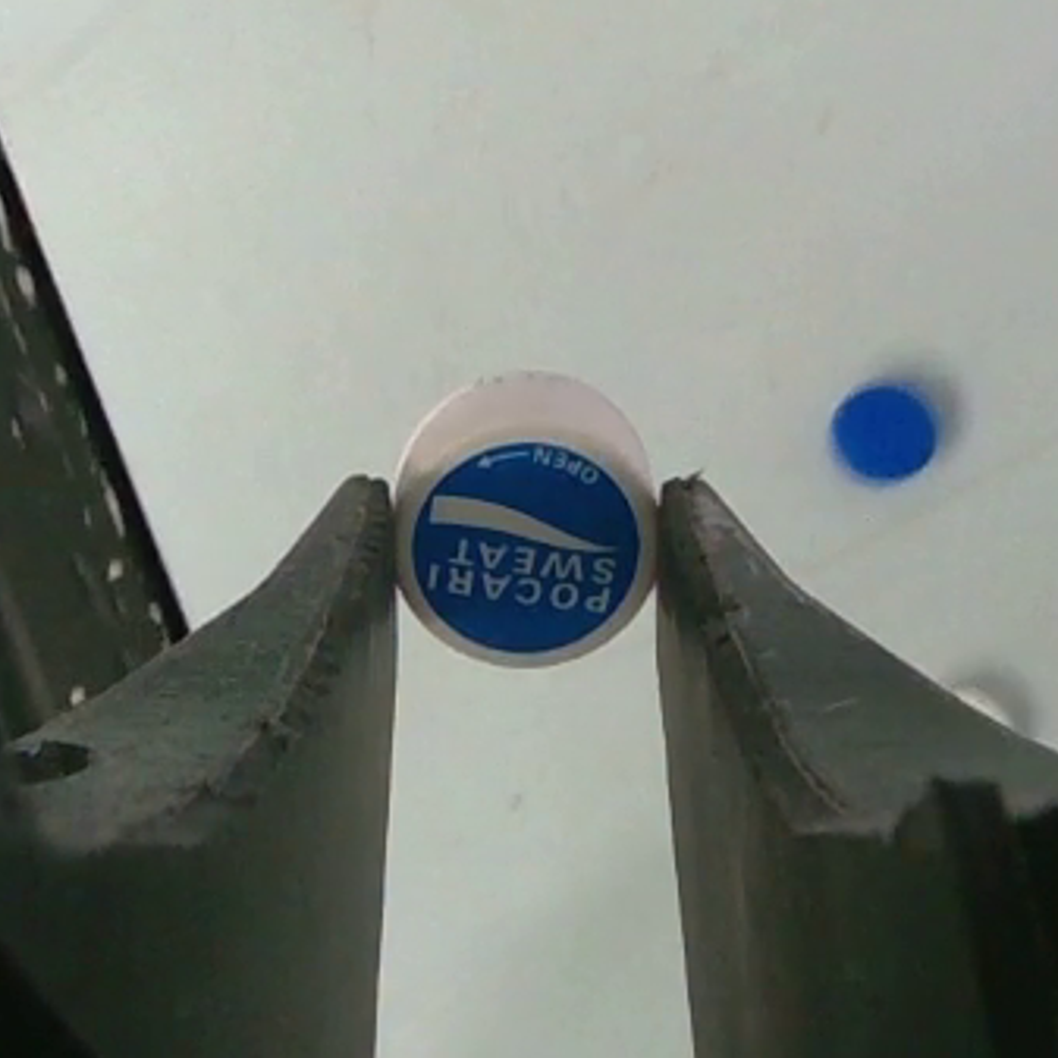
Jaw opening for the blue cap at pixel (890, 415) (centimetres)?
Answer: 3.1 centimetres, roughly.
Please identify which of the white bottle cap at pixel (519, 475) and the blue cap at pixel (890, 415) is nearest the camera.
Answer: The white bottle cap, by the look of it.
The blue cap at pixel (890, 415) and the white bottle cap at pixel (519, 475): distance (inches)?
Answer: Straight line: 11.4 inches.
